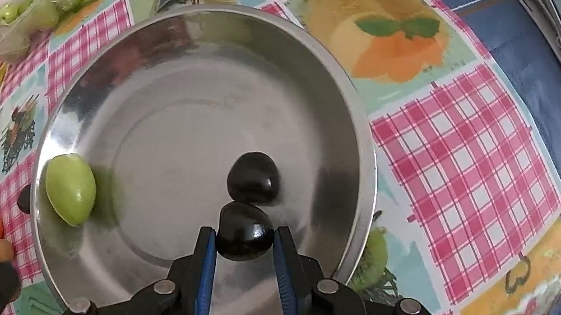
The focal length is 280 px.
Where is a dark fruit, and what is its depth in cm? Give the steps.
Pixel: (252, 178)
Edge pixels: (229, 173), (280, 182)
Span in pixels = sqrt((280 - 229)^2 + (182 - 173)^2) = 52 px
Real span ≈ 2.8 cm
Distance = focal length * real span / span in pixels = 280 * 2.8 / 52 = 15.1 cm
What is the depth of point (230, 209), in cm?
12.2
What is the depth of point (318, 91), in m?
0.143
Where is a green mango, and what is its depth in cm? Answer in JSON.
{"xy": [71, 189], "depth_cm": 16.1}
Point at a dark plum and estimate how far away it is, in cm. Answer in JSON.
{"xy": [245, 231], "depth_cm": 11.3}
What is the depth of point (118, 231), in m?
0.177
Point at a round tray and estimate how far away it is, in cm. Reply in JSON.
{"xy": [351, 107], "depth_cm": 12.4}
